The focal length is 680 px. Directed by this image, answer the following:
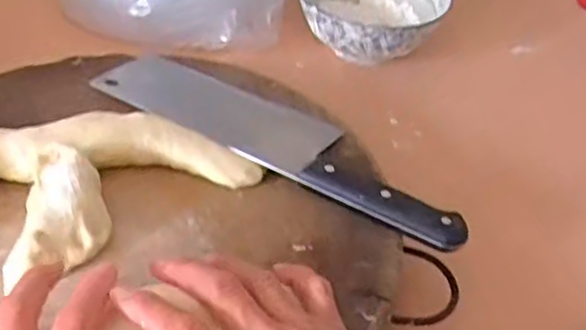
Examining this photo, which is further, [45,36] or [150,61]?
[45,36]

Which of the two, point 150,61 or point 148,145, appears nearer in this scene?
point 148,145

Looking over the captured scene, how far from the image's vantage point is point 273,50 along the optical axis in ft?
2.19

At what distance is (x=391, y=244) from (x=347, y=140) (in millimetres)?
110

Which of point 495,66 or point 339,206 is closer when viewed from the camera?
point 339,206

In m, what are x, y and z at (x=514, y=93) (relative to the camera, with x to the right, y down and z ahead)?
(0.338, -0.108, 1.053)

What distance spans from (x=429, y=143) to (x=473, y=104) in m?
0.11

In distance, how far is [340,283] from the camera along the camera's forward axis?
1.338 feet

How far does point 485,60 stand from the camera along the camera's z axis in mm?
1126

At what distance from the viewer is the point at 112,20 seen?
0.64 meters

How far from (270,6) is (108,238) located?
1.123 feet

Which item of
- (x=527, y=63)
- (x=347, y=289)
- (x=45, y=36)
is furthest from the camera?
(x=527, y=63)

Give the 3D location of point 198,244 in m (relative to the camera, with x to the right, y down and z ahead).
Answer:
(-0.059, 0.049, 0.423)

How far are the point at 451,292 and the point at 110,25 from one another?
407 millimetres

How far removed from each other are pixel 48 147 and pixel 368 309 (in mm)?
221

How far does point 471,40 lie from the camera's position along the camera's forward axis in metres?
1.18

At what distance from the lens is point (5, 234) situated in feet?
1.35

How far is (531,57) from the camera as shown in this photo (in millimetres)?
1037

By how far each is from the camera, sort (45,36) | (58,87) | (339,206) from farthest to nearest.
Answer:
(45,36)
(58,87)
(339,206)

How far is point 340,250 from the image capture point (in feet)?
1.39

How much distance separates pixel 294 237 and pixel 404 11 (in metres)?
0.36

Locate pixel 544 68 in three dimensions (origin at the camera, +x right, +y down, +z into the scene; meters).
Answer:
(0.366, -0.140, 1.008)

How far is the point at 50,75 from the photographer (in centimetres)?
55.5
